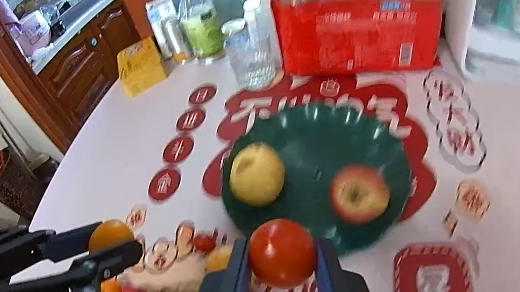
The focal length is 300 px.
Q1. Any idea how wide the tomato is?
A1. About 25 mm

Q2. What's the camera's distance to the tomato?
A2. About 108 mm

